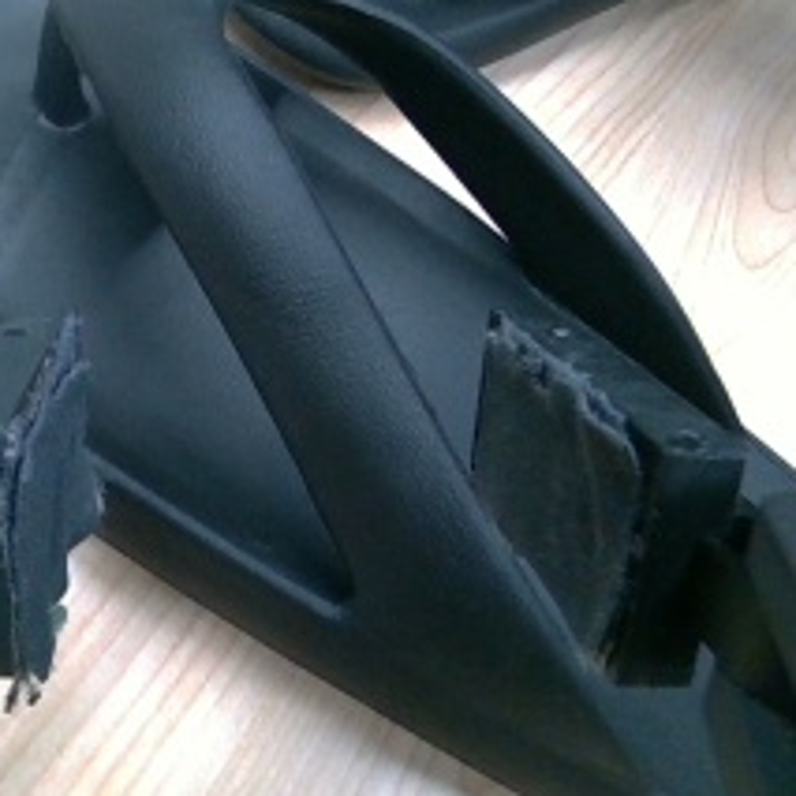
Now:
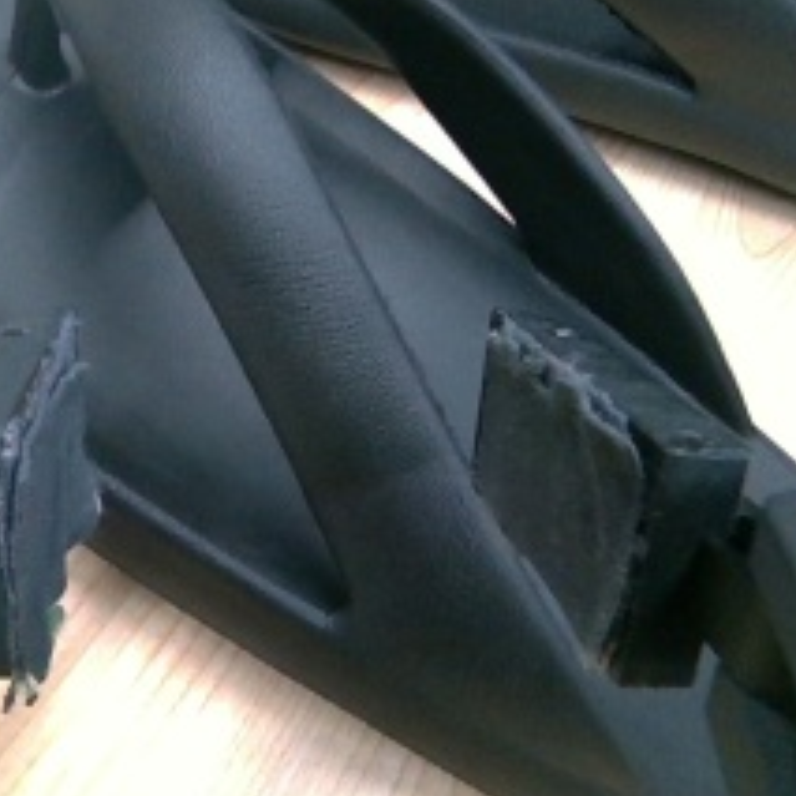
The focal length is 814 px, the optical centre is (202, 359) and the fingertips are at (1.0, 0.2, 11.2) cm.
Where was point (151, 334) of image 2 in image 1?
[167, 349]
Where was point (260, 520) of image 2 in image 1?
[268, 517]
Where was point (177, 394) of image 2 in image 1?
[188, 400]
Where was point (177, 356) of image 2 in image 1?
[189, 367]
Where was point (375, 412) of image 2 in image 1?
[372, 415]
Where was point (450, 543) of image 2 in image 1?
[449, 542]
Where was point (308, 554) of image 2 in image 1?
[315, 550]
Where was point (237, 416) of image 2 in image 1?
[245, 420]
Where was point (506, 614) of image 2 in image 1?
[505, 611]
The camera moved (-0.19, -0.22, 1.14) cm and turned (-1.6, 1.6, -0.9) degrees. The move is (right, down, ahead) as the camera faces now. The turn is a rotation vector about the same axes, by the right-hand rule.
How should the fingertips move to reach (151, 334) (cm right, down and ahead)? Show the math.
Match in image 1: (167, 349)
Lens distortion: small
With the camera's turn undone = (167, 349) rotated by (1.6, -1.6, 0.9) degrees = (144, 325)
Parallax in y = 325 - 334 = -9 px, too small to triangulate
Depth ≈ 14.8 cm
Right of the camera = (x - centre x) × depth / focal length = (151 - 202) × 14.8 / 814 = -0.9 cm
Down from the camera = (y - centre y) × depth / focal length = (334 - 359) × 14.8 / 814 = -0.5 cm
Offset = (right, down, depth) - fingertips = (-0.9, -0.5, 14.8) - (1.0, 0.2, 11.2) = (-1.9, -0.7, 3.6) cm
If I closed now, would that point be between the fingertips? no
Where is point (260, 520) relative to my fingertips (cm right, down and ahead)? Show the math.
Match in image 1: (268, 517)
Lens distortion: small
With the camera's turn undone = (268, 517) rotated by (1.6, -1.6, 0.9) degrees = (243, 494)
Parallax in y = 494 - 520 = -26 px
Pixels from centre = 494 - 359 = 135 px
Depth = (focal length × move down - pixels from centre × move ahead) / parallax = (814 × (-0.22) - 135 × 1.14) / (-26) = (-179.08 - 153.9) / (-26) = -332.98 / (-26) = 12.8 cm
Right of the camera = (x - centre x) × depth / focal length = (260 - 202) × 12.8 / 814 = 0.9 cm
Down from the camera = (y - centre y) × depth / focal length = (520 - 359) × 12.8 / 814 = 2.5 cm
Offset = (right, down, depth) - fingertips = (0.9, 2.5, 12.8) - (1.0, 0.2, 11.2) = (-0.1, 2.3, 1.6) cm
If I closed now, would that point be between the fingertips? no
